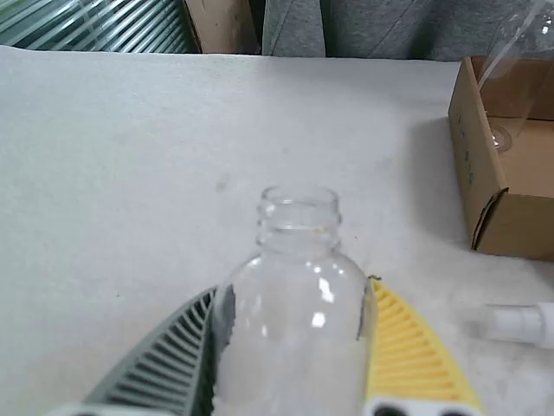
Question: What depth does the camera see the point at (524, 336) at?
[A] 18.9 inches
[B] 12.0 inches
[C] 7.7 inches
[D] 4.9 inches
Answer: C

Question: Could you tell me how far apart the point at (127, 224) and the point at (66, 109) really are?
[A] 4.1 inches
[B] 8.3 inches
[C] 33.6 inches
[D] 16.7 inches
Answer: B

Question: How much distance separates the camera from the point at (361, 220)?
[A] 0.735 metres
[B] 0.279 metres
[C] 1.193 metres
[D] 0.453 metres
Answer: B

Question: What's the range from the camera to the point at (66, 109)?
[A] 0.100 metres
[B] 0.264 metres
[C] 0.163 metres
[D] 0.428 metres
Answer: D

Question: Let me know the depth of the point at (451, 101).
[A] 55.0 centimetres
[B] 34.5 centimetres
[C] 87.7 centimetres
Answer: B

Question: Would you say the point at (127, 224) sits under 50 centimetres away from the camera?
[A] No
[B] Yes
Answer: B

